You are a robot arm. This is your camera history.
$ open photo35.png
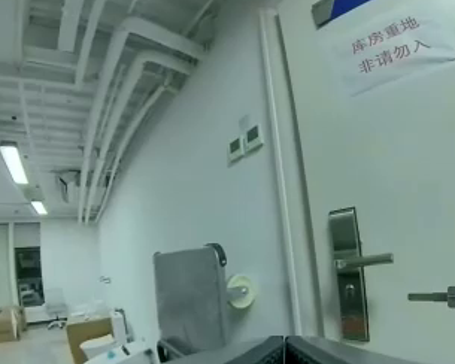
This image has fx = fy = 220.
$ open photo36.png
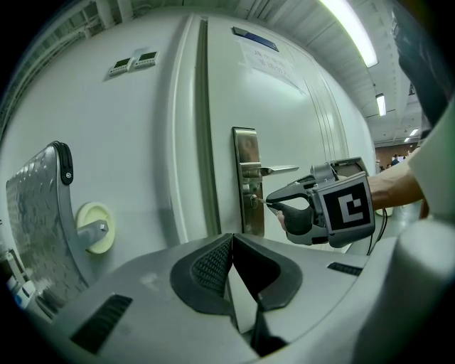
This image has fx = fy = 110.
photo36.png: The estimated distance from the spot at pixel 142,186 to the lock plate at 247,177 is 268 mm.
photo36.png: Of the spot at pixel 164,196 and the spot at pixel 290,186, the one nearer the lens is the spot at pixel 290,186.
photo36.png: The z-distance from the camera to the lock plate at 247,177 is 270 mm.
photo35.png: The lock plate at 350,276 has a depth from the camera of 437 mm.
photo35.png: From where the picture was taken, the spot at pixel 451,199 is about 304 mm away.
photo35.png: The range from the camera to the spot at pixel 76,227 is 4449 mm.
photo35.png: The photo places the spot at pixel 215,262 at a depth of 650 mm.
